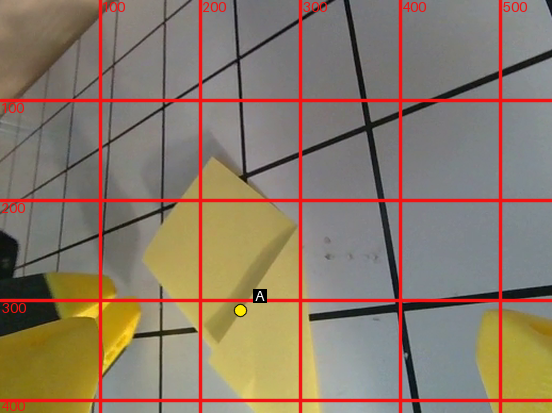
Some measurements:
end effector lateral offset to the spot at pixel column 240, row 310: left by 26 mm
